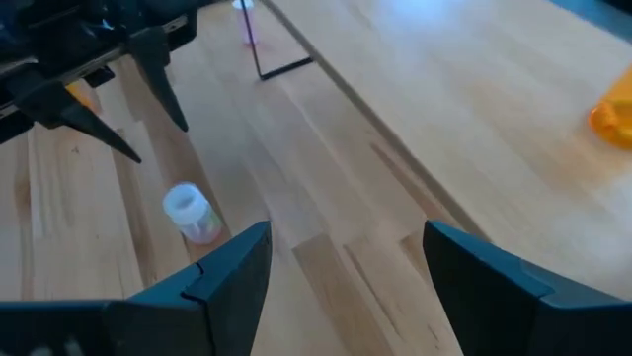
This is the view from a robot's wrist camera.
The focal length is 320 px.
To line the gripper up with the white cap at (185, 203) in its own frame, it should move 13 cm left and 6 cm down.
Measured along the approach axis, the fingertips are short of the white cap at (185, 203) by 14 cm.
